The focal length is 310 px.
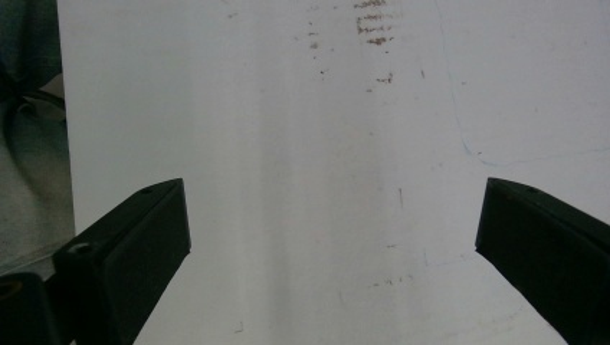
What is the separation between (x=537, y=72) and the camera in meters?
0.284

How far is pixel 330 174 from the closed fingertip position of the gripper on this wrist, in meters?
0.132

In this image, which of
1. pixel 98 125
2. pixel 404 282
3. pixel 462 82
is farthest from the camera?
pixel 462 82

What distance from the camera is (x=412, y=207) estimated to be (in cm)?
25.3

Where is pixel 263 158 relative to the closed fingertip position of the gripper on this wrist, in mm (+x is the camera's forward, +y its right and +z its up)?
(125, -39, 17)

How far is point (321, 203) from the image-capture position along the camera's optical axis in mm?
241

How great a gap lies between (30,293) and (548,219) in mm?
104

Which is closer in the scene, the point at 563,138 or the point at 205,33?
the point at 205,33

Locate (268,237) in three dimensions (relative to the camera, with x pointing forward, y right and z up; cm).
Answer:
(23.3, -2.7, -4.9)

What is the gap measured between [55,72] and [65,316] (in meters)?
0.478

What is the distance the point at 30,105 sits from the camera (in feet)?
1.219

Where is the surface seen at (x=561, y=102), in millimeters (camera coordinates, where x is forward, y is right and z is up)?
(285, 237, 64)

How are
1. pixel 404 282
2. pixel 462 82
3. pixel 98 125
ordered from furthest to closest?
1. pixel 462 82
2. pixel 404 282
3. pixel 98 125

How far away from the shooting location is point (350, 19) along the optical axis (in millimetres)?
259

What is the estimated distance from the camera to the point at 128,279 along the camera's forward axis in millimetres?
65

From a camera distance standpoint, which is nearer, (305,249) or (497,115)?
(305,249)

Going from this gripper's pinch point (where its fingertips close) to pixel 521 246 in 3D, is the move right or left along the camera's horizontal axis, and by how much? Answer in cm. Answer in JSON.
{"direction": "right", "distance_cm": 4.7}

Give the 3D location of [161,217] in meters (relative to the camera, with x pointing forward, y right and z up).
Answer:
(0.079, -0.036, -0.012)

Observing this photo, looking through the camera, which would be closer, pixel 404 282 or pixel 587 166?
pixel 404 282

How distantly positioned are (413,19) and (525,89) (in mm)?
121

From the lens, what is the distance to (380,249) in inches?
9.66

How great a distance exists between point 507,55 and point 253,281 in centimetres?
29.2

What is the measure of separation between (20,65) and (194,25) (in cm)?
29.5

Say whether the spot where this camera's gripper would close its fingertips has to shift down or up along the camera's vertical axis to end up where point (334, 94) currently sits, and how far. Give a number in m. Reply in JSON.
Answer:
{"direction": "up", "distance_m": 0.069}

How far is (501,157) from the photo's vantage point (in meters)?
0.270

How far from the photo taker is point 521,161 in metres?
0.273

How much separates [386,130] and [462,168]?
0.074 metres
